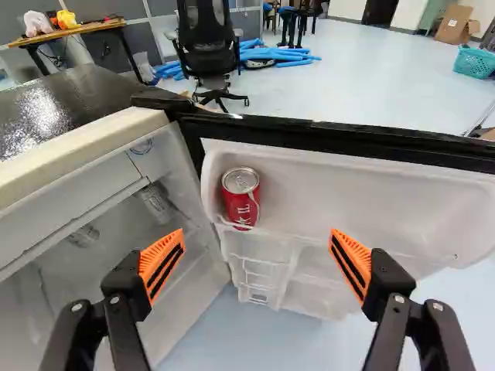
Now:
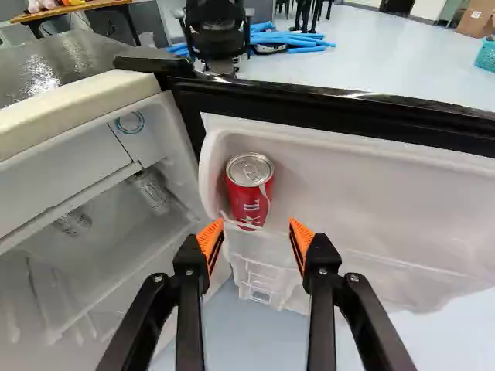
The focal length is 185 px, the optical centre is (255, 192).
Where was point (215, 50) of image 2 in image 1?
[207, 68]
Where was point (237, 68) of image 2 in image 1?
[228, 83]
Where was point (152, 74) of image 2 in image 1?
[163, 111]
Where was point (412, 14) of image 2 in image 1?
[392, 25]
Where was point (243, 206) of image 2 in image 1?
[236, 210]
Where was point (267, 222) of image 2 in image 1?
[258, 222]
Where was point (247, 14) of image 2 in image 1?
[236, 34]
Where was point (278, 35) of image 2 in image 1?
[266, 51]
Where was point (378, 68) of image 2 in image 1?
[362, 78]
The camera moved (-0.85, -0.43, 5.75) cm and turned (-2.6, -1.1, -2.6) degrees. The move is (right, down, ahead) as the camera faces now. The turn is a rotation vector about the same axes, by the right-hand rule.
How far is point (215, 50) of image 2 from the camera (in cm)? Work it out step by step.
Match in image 1: (207, 68)
Lens distortion: small
With the camera's turn undone = (207, 68) rotated by (2.6, 1.1, 2.6) degrees = (215, 54)
Parallax in y = 54 − 50 = 4 px, too small to triangulate
Estimated depth ≈ 148.9 cm
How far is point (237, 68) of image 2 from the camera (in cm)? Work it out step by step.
Match in image 1: (228, 83)
Lens distortion: small
With the camera's turn undone = (228, 83) rotated by (2.6, 1.1, 2.6) degrees = (236, 71)
Parallax in y = 71 − 68 = 3 px, too small to triangulate
Estimated depth ≈ 227.6 cm
